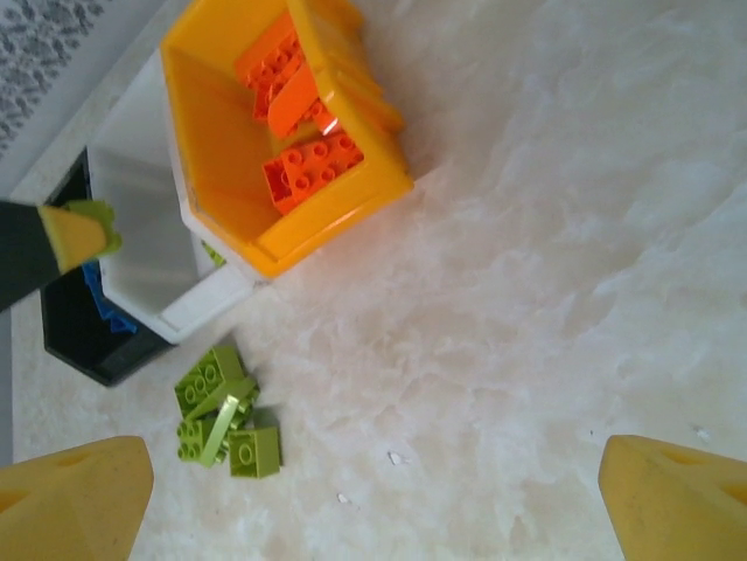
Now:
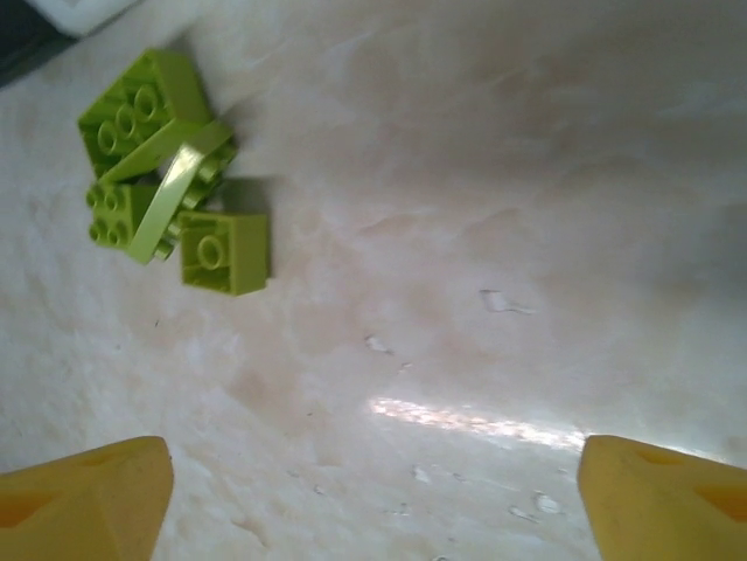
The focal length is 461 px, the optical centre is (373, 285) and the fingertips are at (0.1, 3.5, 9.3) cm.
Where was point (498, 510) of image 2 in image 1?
out of view
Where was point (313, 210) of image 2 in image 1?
[301, 420]
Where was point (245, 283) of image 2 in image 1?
[266, 470]
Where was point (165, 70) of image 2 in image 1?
[219, 356]
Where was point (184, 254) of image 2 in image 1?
[232, 457]
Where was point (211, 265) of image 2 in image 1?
[246, 462]
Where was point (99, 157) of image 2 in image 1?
[185, 405]
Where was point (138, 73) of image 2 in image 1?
[206, 358]
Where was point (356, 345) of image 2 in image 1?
[332, 501]
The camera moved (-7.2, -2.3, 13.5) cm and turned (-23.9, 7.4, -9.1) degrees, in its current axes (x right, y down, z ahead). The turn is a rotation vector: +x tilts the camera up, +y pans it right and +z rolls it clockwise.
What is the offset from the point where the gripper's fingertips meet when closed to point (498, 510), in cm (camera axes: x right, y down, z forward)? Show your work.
Same point in image 1: out of view, so can't triangulate
Depth by eye ≈ 16.7 cm
Right of the camera = (x - centre x) × depth / focal length = (498 - 373) × 16.7 / 461 = 4.5 cm
Down from the camera = (y - centre y) × depth / focal length = (510 - 285) × 16.7 / 461 = 8.2 cm
Offset = (right, down, depth) - fingertips = (4.5, 8.2, 16.7) - (0.1, 3.5, 9.3) = (4.4, 4.7, 7.4) cm
Between the fingers? no
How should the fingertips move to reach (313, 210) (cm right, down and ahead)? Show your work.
Same point in image 1: (301, 420)
Lens distortion: small
With the camera's turn undone = (301, 420) rotated by (23.9, -7.4, 9.1) degrees = (235, 207)
Disparity in x = 235 - 313 = -78 px
Pixels from centre = 235 - 373 = -138 px
Depth = (focal length × move right - pixels from centre × move ahead) / disparity = (461 × (-7.2) - (-138) × 13.5) / (-78) = (-3319.2 - (-1863)) / (-78) = -1456.2 / (-78) = 18.7 cm
Right of the camera = (x - centre x) × depth / focal length = (313 - 373) × 18.7 / 461 = -2.4 cm
Down from the camera = (y - centre y) × depth / focal length = (210 - 285) × 18.7 / 461 = -3.0 cm
Offset = (right, down, depth) - fingertips = (-2.4, -3.0, 18.7) - (0.1, 3.5, 9.3) = (-2.5, -6.5, 9.4) cm
Between the fingers? no
